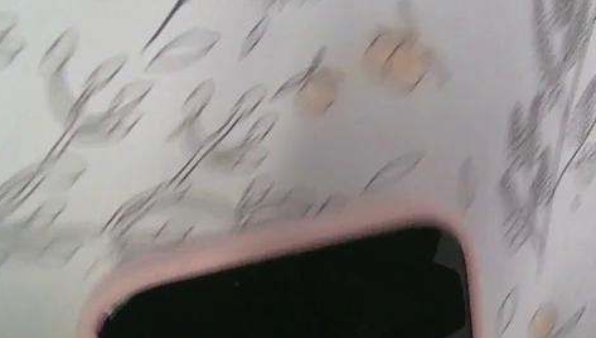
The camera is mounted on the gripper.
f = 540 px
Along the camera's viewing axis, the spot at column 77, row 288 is 10 cm out.
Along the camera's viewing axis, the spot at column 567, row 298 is 13 cm out.
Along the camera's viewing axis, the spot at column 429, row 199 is 12 cm out.
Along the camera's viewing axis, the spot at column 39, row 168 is 9 cm out.
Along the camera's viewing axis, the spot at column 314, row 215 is 11 cm out.
